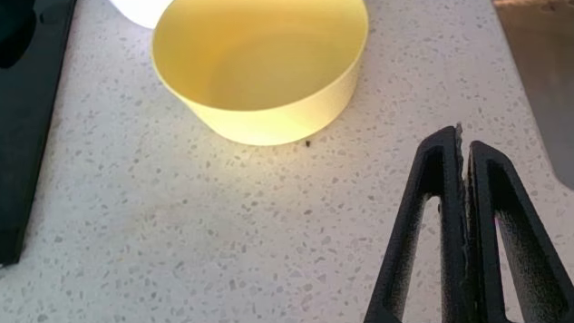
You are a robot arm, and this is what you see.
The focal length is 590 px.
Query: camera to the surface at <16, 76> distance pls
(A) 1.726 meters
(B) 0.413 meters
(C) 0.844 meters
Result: (B) 0.413 meters
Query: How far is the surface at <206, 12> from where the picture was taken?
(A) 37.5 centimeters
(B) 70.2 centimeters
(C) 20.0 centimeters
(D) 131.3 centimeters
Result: (A) 37.5 centimeters
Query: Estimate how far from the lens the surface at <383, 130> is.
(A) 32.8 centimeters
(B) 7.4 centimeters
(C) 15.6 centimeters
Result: (A) 32.8 centimeters
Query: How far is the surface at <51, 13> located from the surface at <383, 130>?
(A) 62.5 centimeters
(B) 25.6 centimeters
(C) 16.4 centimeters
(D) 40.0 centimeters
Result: (B) 25.6 centimeters
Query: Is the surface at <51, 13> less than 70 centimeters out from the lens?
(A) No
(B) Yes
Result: (B) Yes
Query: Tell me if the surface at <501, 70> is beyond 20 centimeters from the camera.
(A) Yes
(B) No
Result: (A) Yes
